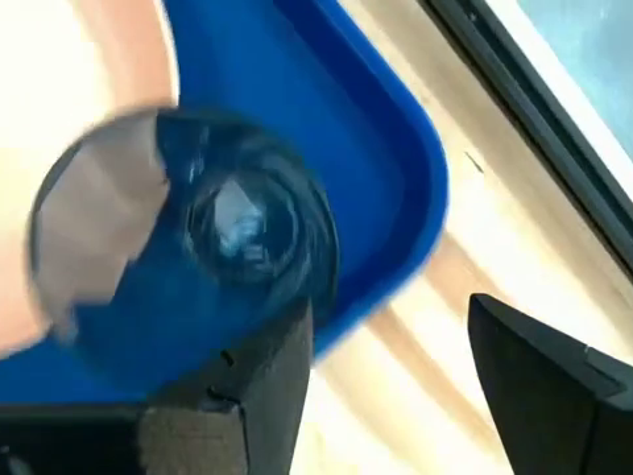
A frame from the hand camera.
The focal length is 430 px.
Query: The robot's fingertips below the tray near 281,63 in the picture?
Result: Yes
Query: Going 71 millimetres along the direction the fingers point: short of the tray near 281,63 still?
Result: Yes
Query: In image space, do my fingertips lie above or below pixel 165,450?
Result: Above
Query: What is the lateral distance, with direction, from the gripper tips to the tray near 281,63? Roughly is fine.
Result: 5 centimetres left
